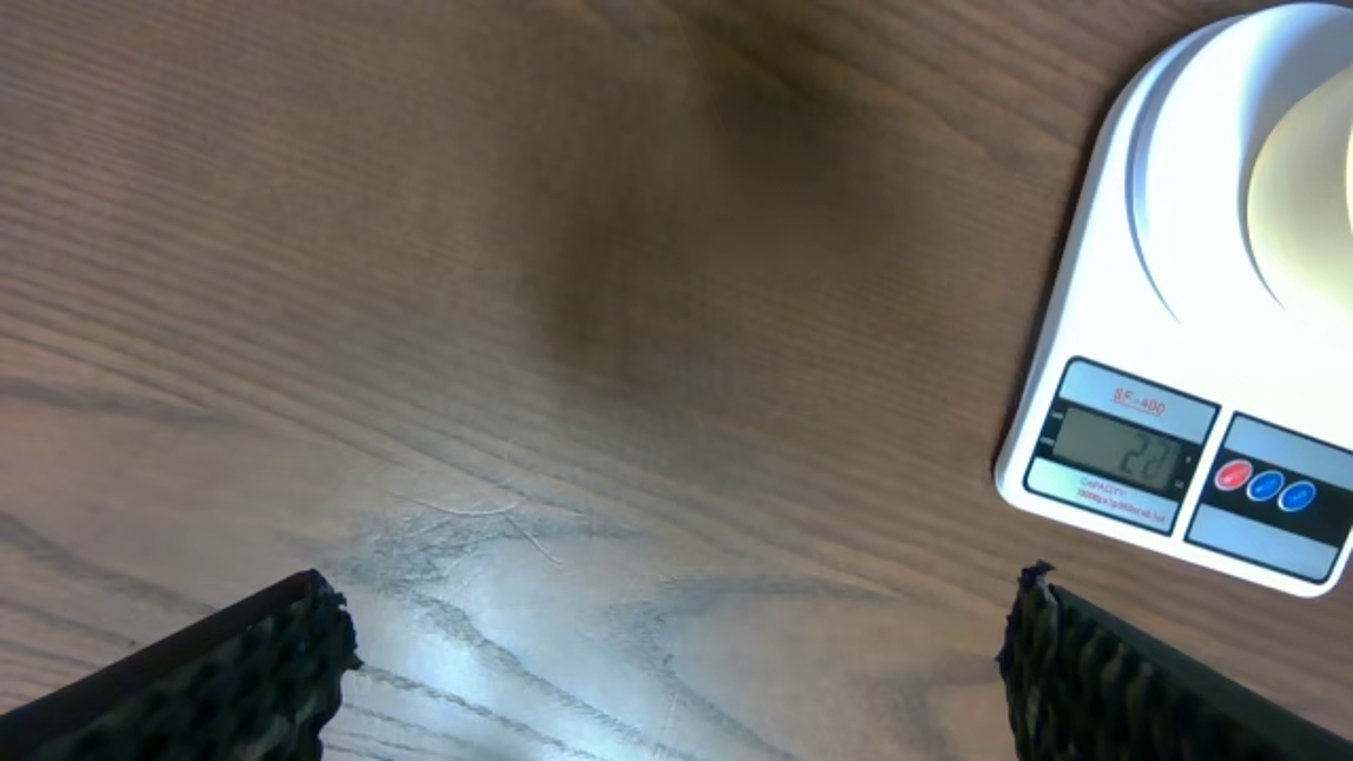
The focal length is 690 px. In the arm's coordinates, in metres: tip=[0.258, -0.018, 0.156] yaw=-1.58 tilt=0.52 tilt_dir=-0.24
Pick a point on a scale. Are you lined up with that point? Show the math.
Scale: at (1176, 451)
Spot straight below the gripper: (620, 491)
Error right in the picture ≈ 0.214 m
Error up in the picture ≈ 0.017 m
Picture right, in the arm's axes = (cos(yaw), sin(yaw)) = (cos(-1.58), sin(-1.58)) = (-0.009, -1.000)
Picture up, in the arm's axes = (-sin(yaw), cos(yaw)) = (1.000, -0.009)
Move = error right · picture right + error up · picture up = 0.214 · (-0.009, -1.000) + 0.017 · (1.000, -0.009) = (0.015, -0.214) m
New position = tip + move = (0.258, -0.018) + (0.015, -0.214) = (0.273, -0.232) m
Length of the move = √(0.015² + (-0.214)²) = 0.215 m
Lined up (within 0.02 m)? 0.215 ≥ 0.02, so no
